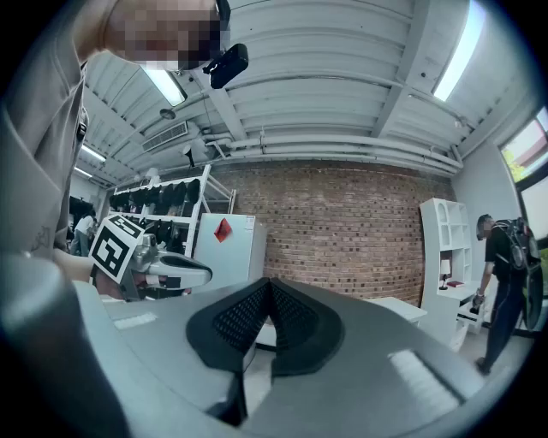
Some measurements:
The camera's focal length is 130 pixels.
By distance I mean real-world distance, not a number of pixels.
- Report the point-to-point distance between point (373, 272) and point (371, 211).
- 72 cm
- distance camera point (371, 211)
- 138 cm
- Tell me how far into the scene point (222, 257) sits, measured from the camera.
- 94 cm
- From this vantage point, how far off is point (263, 270)?
- 138 cm
- Given point (373, 272) and point (211, 267), return the one farther from the camera.
- point (373, 272)
